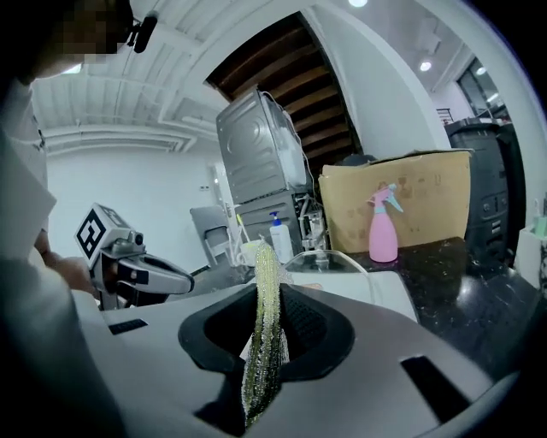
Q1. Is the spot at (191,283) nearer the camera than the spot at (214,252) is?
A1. Yes.

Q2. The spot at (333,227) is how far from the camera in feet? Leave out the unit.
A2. 1.4

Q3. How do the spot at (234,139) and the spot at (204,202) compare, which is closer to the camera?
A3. spot at (234,139)

